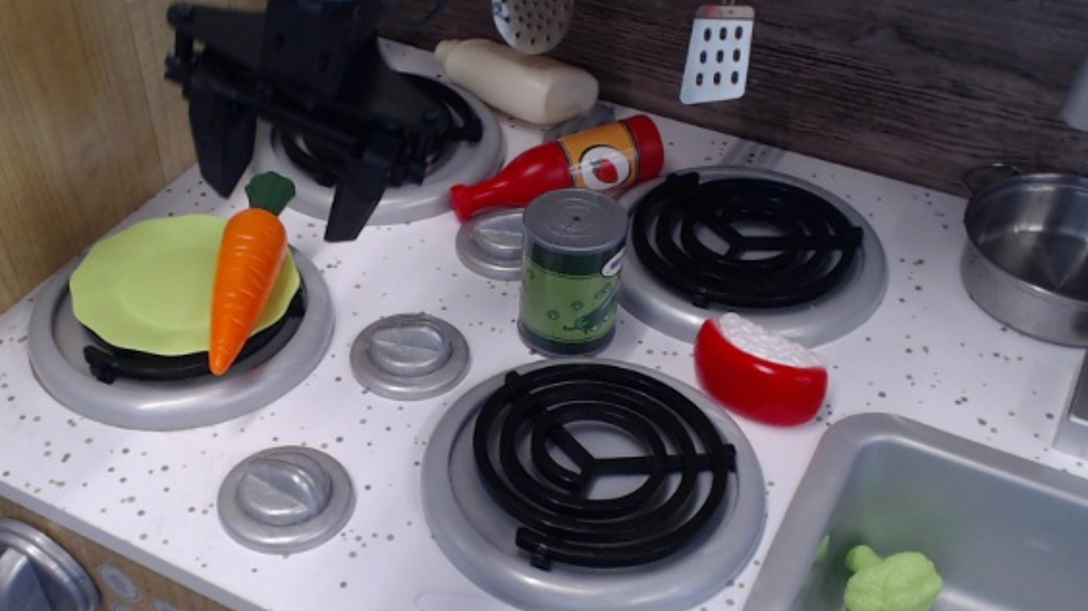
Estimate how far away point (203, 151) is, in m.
0.438
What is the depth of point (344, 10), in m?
0.369
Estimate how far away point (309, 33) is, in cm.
38.4
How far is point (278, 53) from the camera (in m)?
0.395
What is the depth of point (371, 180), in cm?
42.3
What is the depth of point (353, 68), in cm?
41.5
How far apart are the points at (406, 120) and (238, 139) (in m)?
0.085
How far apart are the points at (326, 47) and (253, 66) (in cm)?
3.2
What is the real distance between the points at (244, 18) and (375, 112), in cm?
6.0
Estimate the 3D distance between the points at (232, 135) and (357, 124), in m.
0.054
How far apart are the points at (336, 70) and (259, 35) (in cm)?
3.9
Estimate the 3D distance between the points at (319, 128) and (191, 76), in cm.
4.8
